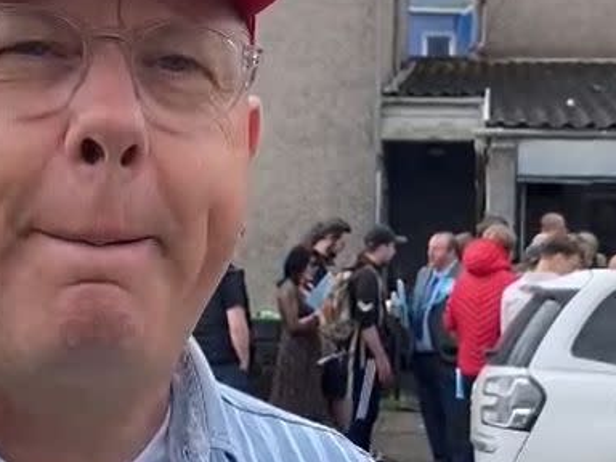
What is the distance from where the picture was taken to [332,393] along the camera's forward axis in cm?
1000

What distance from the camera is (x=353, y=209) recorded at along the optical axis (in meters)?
13.8

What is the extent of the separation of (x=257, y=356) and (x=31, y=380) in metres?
10.00

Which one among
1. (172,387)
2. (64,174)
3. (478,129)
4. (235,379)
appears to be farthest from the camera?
(478,129)

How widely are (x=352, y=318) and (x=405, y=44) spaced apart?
9.71 m

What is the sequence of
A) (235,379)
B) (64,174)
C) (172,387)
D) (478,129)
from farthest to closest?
(478,129) > (235,379) > (172,387) > (64,174)

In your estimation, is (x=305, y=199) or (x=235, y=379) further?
(x=305, y=199)

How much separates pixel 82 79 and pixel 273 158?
491 inches

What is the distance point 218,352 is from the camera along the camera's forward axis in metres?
8.81

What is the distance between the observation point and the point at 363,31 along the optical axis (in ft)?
45.3

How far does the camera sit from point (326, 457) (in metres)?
1.84

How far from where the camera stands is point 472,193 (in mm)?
16749

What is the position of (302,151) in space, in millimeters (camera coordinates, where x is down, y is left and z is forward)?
(-788, 57, 13853)

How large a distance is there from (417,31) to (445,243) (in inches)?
1278

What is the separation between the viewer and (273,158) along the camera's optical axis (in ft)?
45.4

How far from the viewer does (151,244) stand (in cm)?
139

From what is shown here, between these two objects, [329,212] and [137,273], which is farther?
[329,212]

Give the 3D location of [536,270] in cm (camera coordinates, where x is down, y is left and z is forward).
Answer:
(26, -152, 931)

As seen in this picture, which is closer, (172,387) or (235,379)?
(172,387)

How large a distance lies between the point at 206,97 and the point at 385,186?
1385 centimetres

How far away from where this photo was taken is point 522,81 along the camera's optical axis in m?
16.9

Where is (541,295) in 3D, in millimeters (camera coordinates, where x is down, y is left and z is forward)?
(355, -1276, 7649)

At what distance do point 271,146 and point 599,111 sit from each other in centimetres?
337
